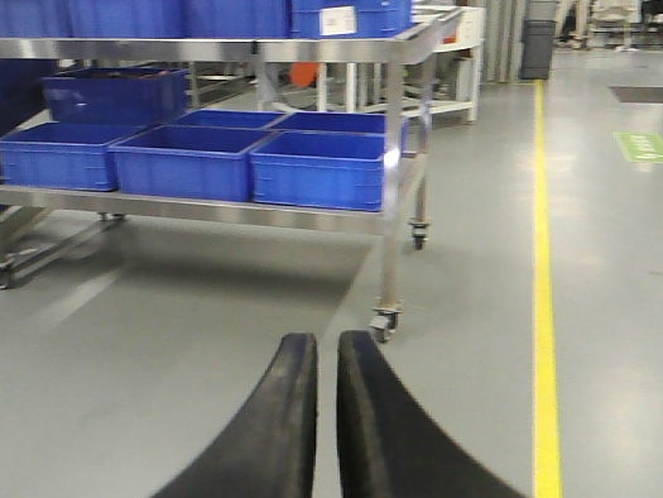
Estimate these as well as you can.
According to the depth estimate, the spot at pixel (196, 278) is 8 feet from the camera.
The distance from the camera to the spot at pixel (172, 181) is 7 feet.
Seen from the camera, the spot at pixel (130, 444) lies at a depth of 5 feet.
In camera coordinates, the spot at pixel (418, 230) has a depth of 8 feet.
